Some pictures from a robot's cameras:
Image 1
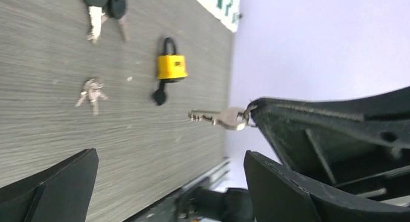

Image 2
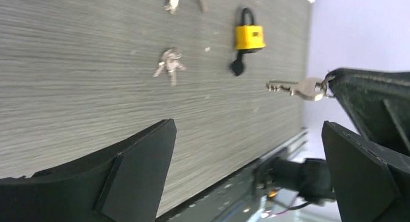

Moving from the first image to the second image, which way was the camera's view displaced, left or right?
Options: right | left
left
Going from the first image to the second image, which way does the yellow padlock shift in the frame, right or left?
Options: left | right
right
